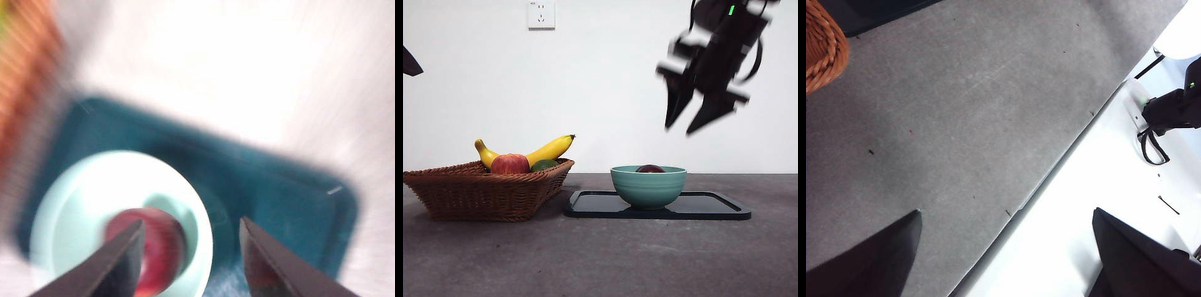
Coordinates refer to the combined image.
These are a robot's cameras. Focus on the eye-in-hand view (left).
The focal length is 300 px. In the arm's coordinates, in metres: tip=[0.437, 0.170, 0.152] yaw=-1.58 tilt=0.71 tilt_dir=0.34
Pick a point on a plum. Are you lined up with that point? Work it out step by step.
Plum: at (156, 247)
Spot straight below the gripper: (231, 236)
Gap right in the picture ≈ -0.044 m
Gap up in the picture ≈ -0.007 m
Picture right, in the arm's axes = (cos(yaw), sin(yaw)) = (cos(-1.58), sin(-1.58)) = (-0.009, -1.000)
Picture up, in the arm's axes = (-sin(yaw), cos(yaw)) = (1.000, -0.009)
Move = gap right · picture right + gap up · picture up = -0.044 · (-0.009, -1.000) + (-0.007) · (1.000, -0.009) = (-0.007, 0.044) m
New position = tip + move = (0.437, 0.170) + (-0.007, 0.044) = (0.430, 0.214) m
Distance to move = √((-0.007)² + 0.044²) = 0.045 m
Lined up (within 0.02 m)? 0.045 ≥ 0.02, so no
